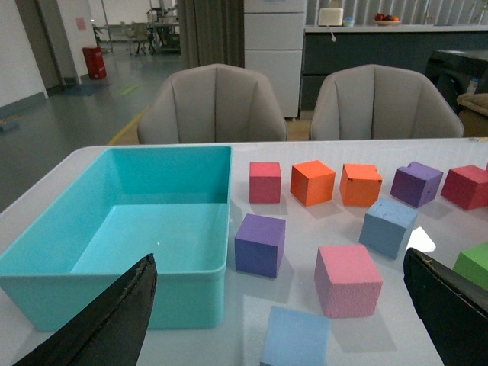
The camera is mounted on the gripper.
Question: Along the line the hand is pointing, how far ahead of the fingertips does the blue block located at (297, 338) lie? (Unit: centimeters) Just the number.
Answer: 9.4

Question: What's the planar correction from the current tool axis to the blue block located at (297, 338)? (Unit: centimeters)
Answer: right by 4.1, then down by 19.1

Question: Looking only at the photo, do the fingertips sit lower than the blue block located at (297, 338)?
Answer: no

